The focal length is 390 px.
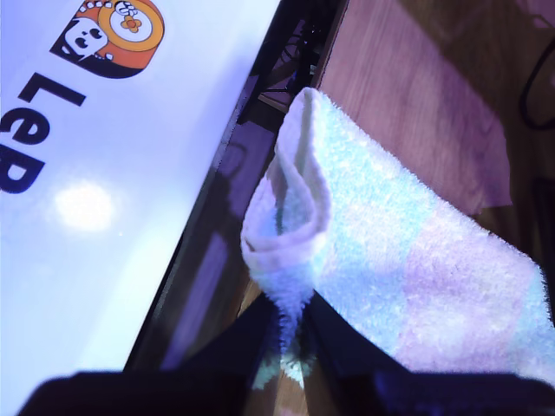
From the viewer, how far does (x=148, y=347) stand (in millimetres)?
156

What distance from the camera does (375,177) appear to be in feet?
0.589

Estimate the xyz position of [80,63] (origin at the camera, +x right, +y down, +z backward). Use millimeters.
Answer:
(-83, -60, -162)

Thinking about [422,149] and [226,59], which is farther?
[422,149]

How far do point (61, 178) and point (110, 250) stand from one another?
3.3cm

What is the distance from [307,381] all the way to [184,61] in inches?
5.87

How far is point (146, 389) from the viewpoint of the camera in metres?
0.054

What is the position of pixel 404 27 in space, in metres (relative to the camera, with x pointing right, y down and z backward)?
(0.078, -0.118, -0.255)

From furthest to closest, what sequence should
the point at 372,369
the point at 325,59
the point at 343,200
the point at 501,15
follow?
the point at 501,15 → the point at 325,59 → the point at 343,200 → the point at 372,369

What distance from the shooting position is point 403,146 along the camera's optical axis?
0.751 ft

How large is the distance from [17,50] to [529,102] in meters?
0.310

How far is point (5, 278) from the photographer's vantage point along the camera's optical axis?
13.3 cm

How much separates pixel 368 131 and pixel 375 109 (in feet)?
0.053

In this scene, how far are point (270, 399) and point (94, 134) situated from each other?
0.120 meters

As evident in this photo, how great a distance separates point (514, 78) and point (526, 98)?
0.055ft

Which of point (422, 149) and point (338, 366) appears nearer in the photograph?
point (338, 366)

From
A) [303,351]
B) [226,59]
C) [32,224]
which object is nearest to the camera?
[303,351]

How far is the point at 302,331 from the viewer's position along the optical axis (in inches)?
4.30

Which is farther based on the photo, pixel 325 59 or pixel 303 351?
pixel 325 59

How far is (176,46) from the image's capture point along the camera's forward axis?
0.183 metres

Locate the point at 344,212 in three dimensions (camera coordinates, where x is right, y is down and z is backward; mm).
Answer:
(26, 1, -167)

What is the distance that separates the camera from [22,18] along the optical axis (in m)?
0.157

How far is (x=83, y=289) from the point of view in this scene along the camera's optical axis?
0.471 ft
